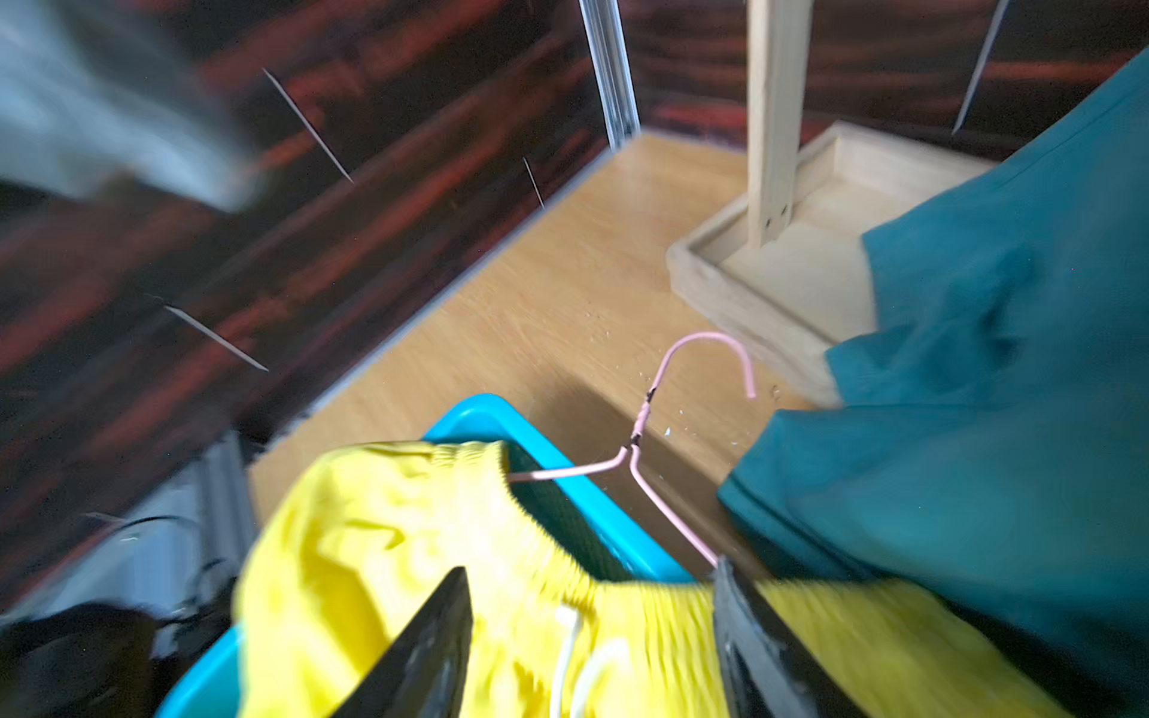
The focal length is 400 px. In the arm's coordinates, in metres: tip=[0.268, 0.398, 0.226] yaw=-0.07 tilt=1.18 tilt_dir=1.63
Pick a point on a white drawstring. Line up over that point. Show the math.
White drawstring: at (612, 651)
Spot straight below the gripper: (650, 641)
Gap right in the picture ≈ -0.017 m
Gap up in the picture ≈ -0.003 m
Picture right, in the arm's axes = (cos(yaw), sin(yaw)) = (cos(-0.07), sin(-0.07)) = (0.998, -0.070)
Picture up, in the arm's axes = (-sin(yaw), cos(yaw)) = (0.070, 0.998)
Move = gap right · picture right + gap up · picture up = -0.017 · (0.998, -0.070) + (-0.003) · (0.070, 0.998) = (-0.017, -0.002) m
Goal = tip + move = (0.268, 0.398) + (-0.017, -0.002) = (0.251, 0.396) m
Distance to move = √((-0.017)² + (-0.002)²) = 0.017 m
Lined up before the move (within 0.02 m)? 0.017 < 0.02, so yes
